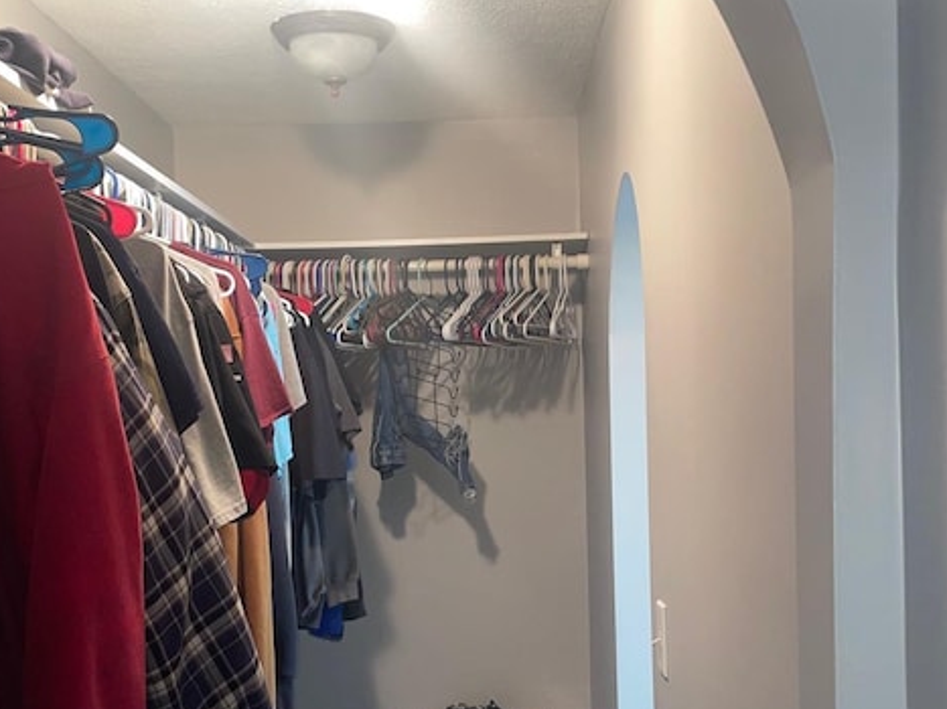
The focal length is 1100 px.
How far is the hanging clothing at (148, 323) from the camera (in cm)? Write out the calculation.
Opposite edges: (75, 194), (196, 422)
True span ≈ 35.1 cm
Span in pixels = sqrt((196 - 75)^2 + (422 - 194)^2) = 258 px
Distance = focal length * true span / span in pixels = 1100 * 35.1 / 258 = 149.7 cm
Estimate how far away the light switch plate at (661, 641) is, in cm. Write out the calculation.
Opposite edges: (659, 600), (662, 680)
True span ≈ 14.0 cm
Span in pixels = sqrt((662 - 659)^2 + (680 - 600)^2) = 80 px
Distance = focal length * true span / span in pixels = 1100 * 14.0 / 80 = 192.5 cm
